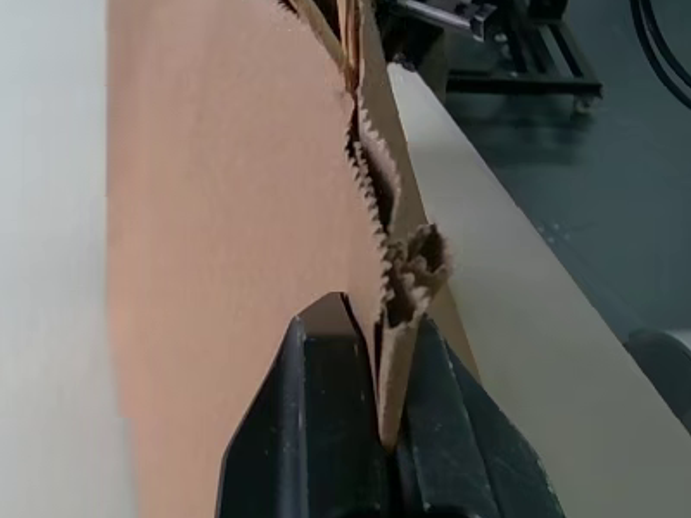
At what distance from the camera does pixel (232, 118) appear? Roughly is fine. 5 in
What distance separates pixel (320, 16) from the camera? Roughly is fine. 4 in
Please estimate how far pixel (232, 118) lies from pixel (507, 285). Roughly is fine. 7 in
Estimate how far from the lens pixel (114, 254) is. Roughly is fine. 9 in
